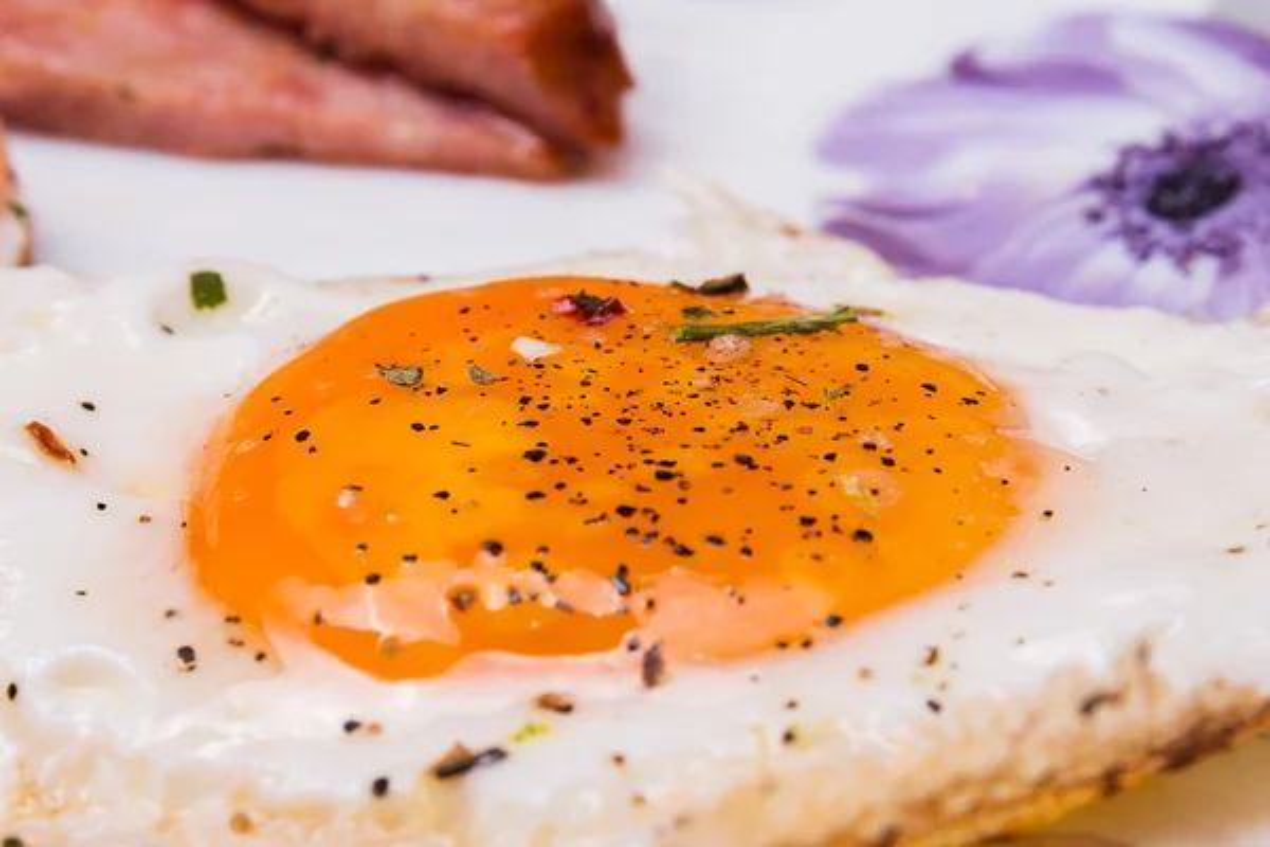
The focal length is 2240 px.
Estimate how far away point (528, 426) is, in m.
0.104
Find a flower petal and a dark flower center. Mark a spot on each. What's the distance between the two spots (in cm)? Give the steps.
Flower petal: pixel (981, 136), depth ≈ 15.6 cm
Dark flower center: pixel (1194, 189), depth ≈ 14.9 cm
Gap across the image ≈ 1.4 cm
Depth gap = 15.6 - 14.9 = 0.7 cm
Straight-line distance = √(gap across the image² + depth gap²) = √(1.4² + 0.7²) = 1.6 cm
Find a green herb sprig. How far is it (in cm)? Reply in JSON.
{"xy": [767, 327], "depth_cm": 11.2}
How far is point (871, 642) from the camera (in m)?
0.097
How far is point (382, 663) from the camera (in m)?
0.096
